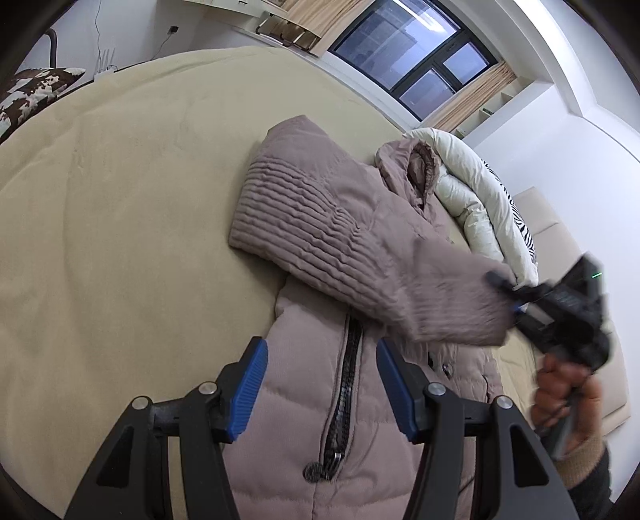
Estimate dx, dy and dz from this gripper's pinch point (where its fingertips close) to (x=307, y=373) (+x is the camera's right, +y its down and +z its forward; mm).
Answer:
(-9, 37, 42)

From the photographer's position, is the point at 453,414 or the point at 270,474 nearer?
the point at 453,414

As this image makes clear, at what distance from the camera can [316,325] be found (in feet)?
0.654

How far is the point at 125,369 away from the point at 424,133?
1.191 metres

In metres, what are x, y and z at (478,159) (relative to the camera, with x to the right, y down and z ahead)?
(0.662, -0.493, 0.788)

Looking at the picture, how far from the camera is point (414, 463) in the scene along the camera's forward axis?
0.573ft

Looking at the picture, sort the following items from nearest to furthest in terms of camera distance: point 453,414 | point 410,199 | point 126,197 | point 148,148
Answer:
1. point 453,414
2. point 126,197
3. point 148,148
4. point 410,199

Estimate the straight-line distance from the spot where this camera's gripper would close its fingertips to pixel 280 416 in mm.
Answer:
66

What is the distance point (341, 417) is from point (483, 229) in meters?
0.901

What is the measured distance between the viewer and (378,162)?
47.3 centimetres

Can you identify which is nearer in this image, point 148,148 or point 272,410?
point 272,410

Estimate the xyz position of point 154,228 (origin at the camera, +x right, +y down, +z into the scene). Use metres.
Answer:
(-0.135, -0.039, 0.164)

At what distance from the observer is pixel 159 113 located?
21.9cm

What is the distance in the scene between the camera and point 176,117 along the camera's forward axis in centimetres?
23.5

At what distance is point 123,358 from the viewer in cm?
10.9

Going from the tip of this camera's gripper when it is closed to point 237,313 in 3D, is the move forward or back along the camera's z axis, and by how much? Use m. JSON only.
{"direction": "forward", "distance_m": 0.040}

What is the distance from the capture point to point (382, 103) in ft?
7.134

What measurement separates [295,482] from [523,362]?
1.034m

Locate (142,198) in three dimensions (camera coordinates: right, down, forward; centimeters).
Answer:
(-15.7, -6.9, 16.6)

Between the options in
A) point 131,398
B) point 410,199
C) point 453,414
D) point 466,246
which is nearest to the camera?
point 453,414

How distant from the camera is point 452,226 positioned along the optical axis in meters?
0.809

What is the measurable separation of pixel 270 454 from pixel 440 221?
22.32 inches

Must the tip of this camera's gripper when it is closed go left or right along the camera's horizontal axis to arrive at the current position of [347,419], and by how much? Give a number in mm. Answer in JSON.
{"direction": "right", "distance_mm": 21}

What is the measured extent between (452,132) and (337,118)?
8.215 feet

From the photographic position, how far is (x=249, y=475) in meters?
0.111

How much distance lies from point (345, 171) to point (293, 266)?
122 mm

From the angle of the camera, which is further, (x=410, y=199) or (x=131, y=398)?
(x=410, y=199)
